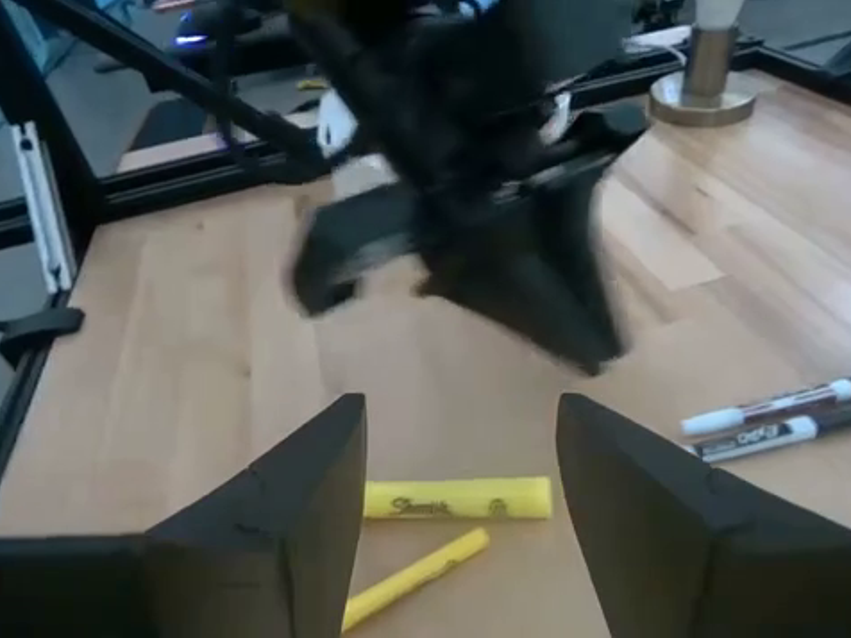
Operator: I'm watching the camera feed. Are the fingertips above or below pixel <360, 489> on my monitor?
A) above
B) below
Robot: A
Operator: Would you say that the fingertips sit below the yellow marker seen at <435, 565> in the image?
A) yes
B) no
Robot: B
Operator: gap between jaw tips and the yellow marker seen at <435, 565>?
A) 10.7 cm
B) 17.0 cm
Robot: B
